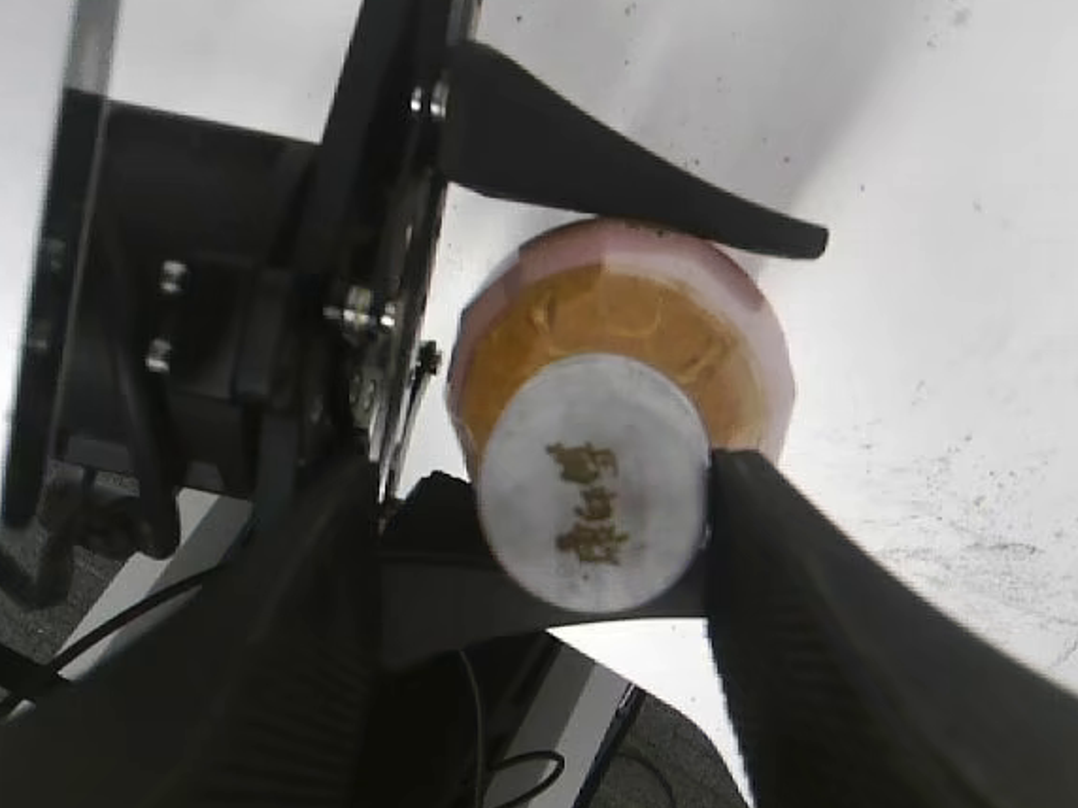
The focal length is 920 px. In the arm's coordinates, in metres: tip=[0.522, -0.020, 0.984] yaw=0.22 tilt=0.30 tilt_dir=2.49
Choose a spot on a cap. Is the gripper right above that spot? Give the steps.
Cap: pixel (591, 488)
Going straight down, the gripper lands at: (544, 523)
Offset right in the image ≈ 0.007 m
Offset up in the image ≈ 0.008 m
Image right, in the arm's axes = (cos(yaw), sin(yaw)) = (cos(0.22), sin(0.22)) = (0.976, 0.218)
Image up, in the arm's axes = (-sin(yaw), cos(yaw)) = (-0.218, 0.976)
Move = offset right × image right + offset up × image up = 0.007 × (0.976, 0.218) + 0.008 × (-0.218, 0.976) = (0.005, 0.009) m
New position = tip + move = (0.522, -0.020) + (0.005, 0.009) = (0.527, -0.011) m
Distance to move = √(0.005² + 0.009²) = 0.010 m
Lined up (within 0.02 m)? 0.010 < 0.02, so yes
